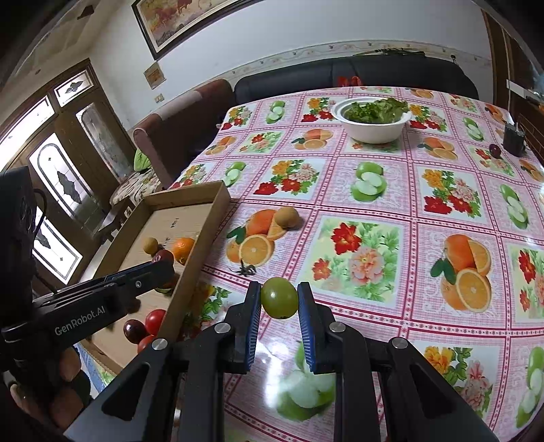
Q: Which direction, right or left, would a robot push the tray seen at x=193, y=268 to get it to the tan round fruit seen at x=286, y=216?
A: Right
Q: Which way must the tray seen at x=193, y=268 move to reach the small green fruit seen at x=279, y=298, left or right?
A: Right
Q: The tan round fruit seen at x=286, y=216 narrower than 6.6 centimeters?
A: Yes
